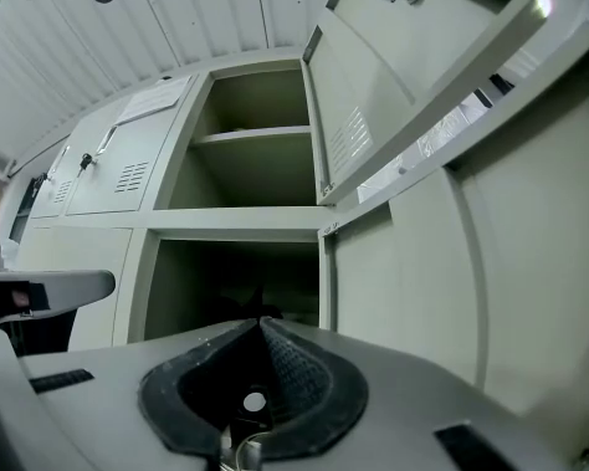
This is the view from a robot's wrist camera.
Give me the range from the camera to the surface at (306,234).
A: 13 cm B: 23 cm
B

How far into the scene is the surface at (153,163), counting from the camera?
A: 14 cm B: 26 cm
B

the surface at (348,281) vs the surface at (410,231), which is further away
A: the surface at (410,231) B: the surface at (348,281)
B

